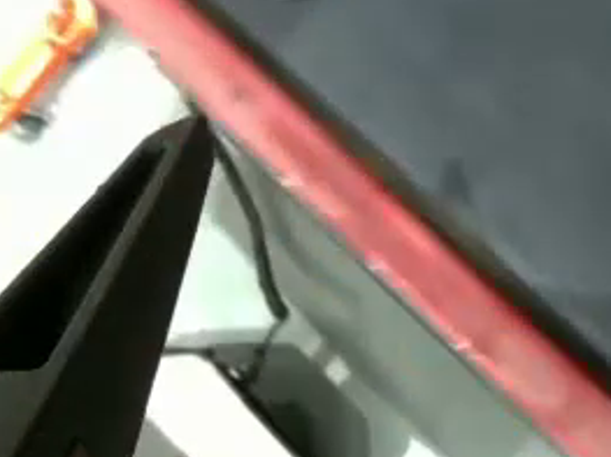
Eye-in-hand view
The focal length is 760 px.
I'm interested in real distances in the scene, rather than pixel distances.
The estimated distance from pixel <168, 3> to pixel <482, 267> is 15 cm.
The image puts pixel <554, 244> at a depth of 23 cm.
The distance from the camera to pixel <514, 230> is 24 cm.
From where the picture was taken, pixel <482, 267> is about 24 cm away.
Pixel <168, 3> is at a depth of 29 cm.
Relative to the camera, pixel <219, 52> sits at a depth of 28 cm.
Pixel <574, 344> appears at a camera distance of 23 cm.
The depth at pixel <426, 26> is 26 cm.
